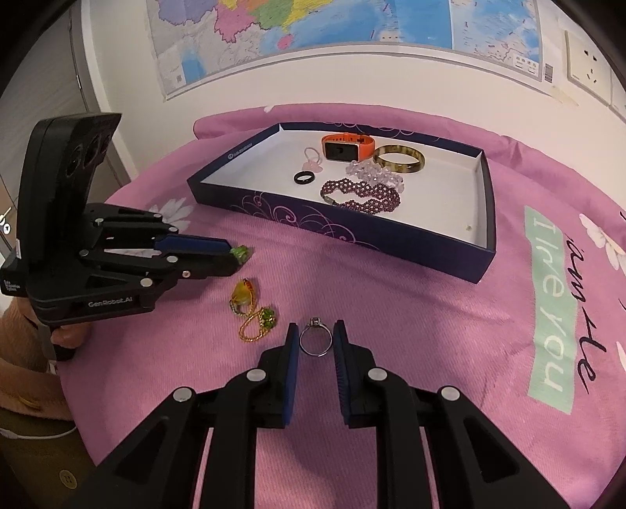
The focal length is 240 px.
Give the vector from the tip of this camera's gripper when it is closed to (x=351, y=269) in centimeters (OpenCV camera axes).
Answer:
(2.3, -3.7, 3.0)

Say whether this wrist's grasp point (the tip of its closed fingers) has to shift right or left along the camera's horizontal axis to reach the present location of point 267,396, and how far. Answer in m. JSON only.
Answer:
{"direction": "left", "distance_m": 0.017}

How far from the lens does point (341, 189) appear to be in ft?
0.708

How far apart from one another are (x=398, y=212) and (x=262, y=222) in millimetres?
119

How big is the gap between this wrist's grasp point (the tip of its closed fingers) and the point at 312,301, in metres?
0.026

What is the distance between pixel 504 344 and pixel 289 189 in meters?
0.228

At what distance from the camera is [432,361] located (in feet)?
0.365

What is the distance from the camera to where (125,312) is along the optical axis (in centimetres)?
9.9

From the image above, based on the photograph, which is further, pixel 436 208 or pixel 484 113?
pixel 484 113

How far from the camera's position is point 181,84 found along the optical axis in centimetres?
44.1

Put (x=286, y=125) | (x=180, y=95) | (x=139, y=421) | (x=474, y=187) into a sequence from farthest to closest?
(x=180, y=95) > (x=286, y=125) > (x=474, y=187) > (x=139, y=421)

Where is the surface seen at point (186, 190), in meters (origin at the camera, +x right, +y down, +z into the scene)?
(-0.177, -0.111, 0.283)

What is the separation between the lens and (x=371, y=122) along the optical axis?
12.23 inches

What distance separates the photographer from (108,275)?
93mm

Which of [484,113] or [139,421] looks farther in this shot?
[484,113]

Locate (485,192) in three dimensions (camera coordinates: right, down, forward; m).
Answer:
(0.158, -0.073, 0.172)

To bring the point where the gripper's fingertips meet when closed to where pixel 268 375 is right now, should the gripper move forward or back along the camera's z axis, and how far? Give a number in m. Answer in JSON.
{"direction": "back", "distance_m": 0.050}

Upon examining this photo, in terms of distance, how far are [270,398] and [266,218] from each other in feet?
0.543

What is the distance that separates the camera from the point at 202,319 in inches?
5.86

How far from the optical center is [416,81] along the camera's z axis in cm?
24.2

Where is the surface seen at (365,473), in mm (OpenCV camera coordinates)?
(24, 94, 80)

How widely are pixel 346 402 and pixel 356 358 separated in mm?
22

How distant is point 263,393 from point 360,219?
0.118m

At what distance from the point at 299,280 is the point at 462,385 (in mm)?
121

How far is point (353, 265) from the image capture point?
162mm

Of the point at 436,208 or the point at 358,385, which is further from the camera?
the point at 436,208

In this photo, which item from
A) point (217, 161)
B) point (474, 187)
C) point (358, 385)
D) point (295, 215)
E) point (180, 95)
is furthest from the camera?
point (180, 95)
